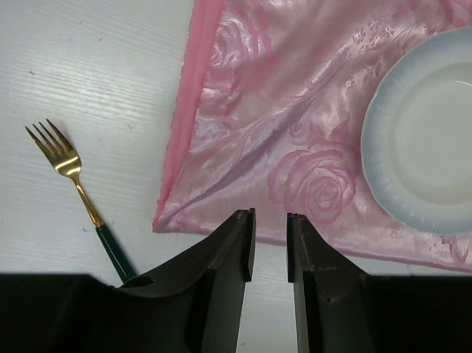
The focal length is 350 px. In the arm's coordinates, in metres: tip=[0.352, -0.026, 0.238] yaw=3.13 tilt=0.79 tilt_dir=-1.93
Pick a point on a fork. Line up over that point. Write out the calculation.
Fork: pixel (64, 157)
Where the gripper would land: (209, 167)
Error right in the image ≈ -0.131 m
Error up in the image ≈ 0.012 m
Image right, in the arm's axes = (cos(yaw), sin(yaw)) = (cos(3.13), sin(3.13)) = (-1.000, 0.012)
Image up, in the arm's axes = (-sin(yaw), cos(yaw)) = (-0.012, -1.000)
Move = error right × image right + error up × image up = -0.131 × (-1.000, 0.012) + 0.012 × (-0.012, -1.000) = (0.131, -0.014) m
New position = tip + move = (0.352, -0.026) + (0.131, -0.014) = (0.483, -0.040) m
Length of the move = √(0.131² + (-0.014)²) = 0.132 m
Lined up already (within 0.02 m)? 0.132 ≥ 0.02, so no
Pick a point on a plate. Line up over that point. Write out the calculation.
Plate: pixel (470, 101)
Where the gripper would land: (209, 167)
Error right in the image ≈ 0.267 m
Error up in the image ≈ 0.069 m
Image right, in the arm's axes = (cos(yaw), sin(yaw)) = (cos(3.13), sin(3.13)) = (-1.000, 0.012)
Image up, in the arm's axes = (-sin(yaw), cos(yaw)) = (-0.012, -1.000)
Move = error right × image right + error up × image up = 0.267 × (-1.000, 0.012) + 0.069 × (-0.012, -1.000) = (-0.268, -0.066) m
New position = tip + move = (0.352, -0.026) + (-0.268, -0.066) = (0.084, -0.092) m
Length of the move = √((-0.268)² + (-0.066)²) = 0.276 m
Lined up already (within 0.02 m)? 0.276 ≥ 0.02, so no
